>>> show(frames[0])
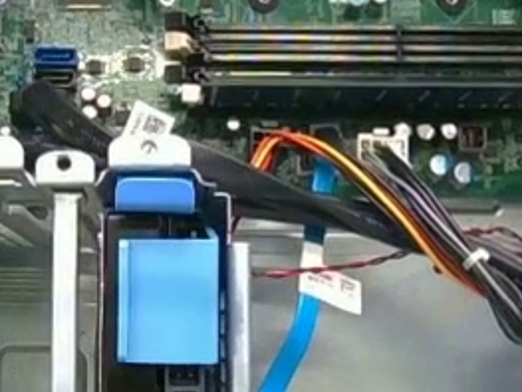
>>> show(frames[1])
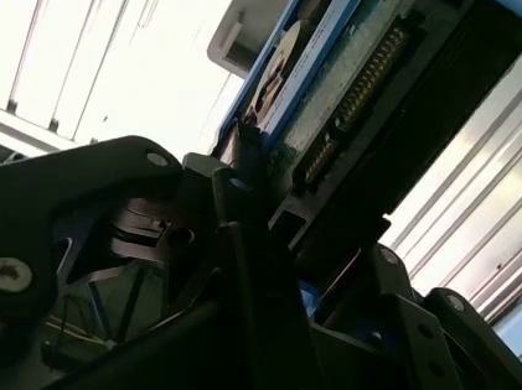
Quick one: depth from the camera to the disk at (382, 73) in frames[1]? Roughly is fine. 105 millimetres.
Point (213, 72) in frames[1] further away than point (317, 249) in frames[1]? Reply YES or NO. YES.
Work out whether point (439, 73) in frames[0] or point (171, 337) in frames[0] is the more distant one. Point (439, 73) in frames[0].
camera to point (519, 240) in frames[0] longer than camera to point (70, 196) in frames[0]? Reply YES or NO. YES.
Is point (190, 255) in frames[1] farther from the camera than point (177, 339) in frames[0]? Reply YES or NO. NO.
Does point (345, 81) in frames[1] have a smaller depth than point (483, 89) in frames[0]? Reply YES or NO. YES.
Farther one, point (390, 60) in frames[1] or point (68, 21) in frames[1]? Point (68, 21) in frames[1].
